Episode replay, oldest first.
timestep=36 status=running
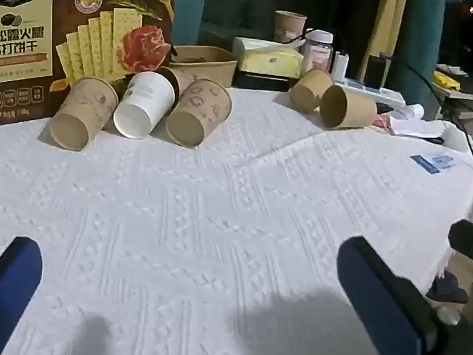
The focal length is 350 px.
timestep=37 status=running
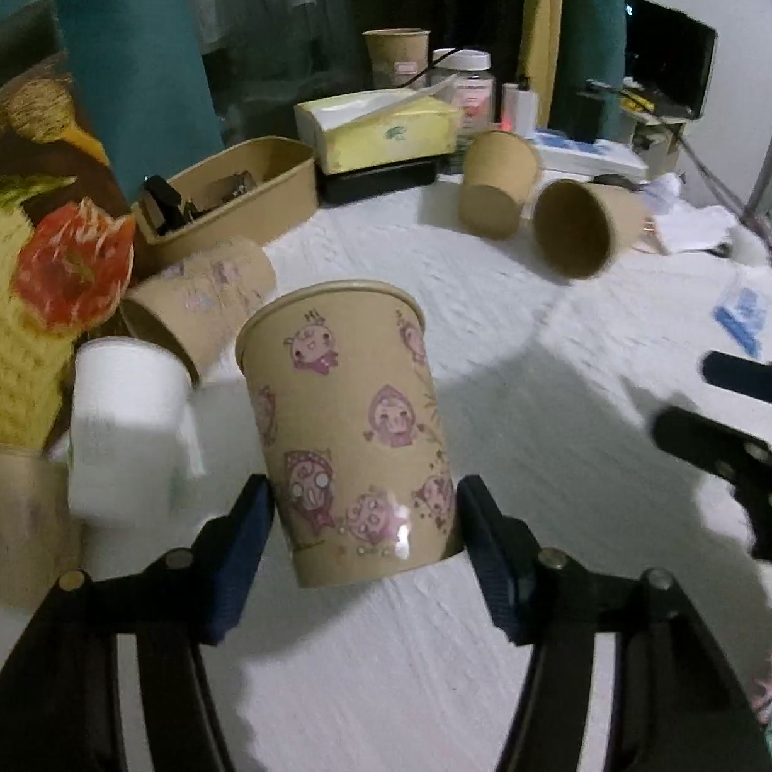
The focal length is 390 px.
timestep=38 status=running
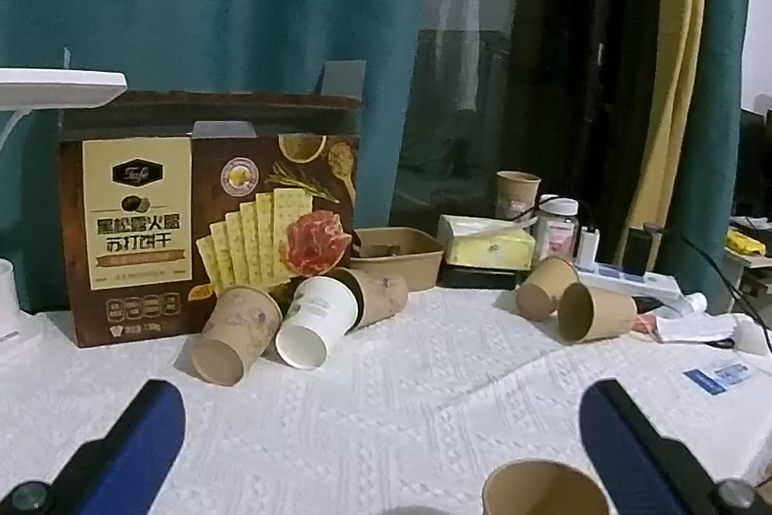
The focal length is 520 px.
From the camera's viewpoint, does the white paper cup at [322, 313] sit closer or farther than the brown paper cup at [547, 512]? Farther.
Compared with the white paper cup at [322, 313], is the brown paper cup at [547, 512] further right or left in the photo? Right.
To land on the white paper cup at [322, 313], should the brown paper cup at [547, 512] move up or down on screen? Up.
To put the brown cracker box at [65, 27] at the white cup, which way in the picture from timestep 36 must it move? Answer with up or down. Down.
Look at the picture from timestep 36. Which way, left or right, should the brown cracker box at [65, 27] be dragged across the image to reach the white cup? Right.
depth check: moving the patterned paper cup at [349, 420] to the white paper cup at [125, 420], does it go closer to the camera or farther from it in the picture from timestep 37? Farther.
